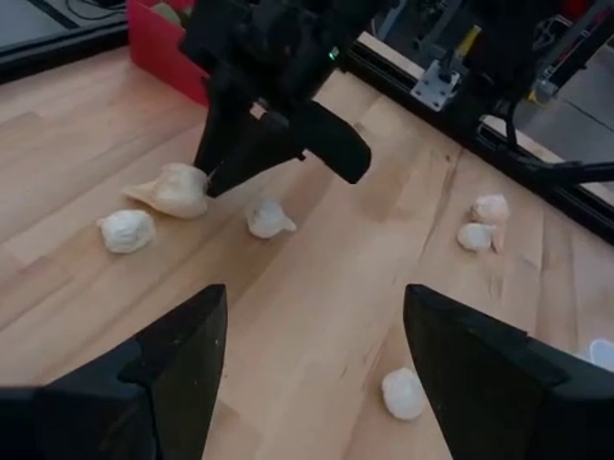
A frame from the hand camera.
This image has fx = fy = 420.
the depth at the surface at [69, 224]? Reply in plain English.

Its depth is about 0.281 meters.

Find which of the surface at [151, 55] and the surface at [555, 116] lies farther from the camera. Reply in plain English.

Looks like the surface at [555, 116].

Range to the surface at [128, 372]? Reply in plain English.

About 0.060 meters from the camera.

